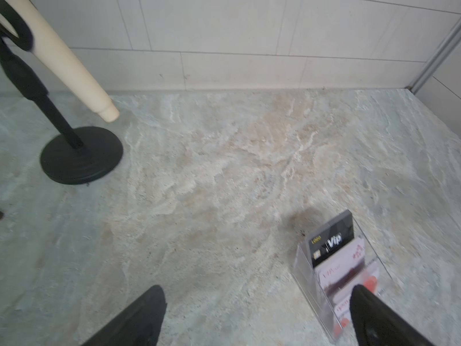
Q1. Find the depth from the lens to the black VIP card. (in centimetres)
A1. 25.9

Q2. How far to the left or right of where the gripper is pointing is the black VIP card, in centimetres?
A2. right 10.3

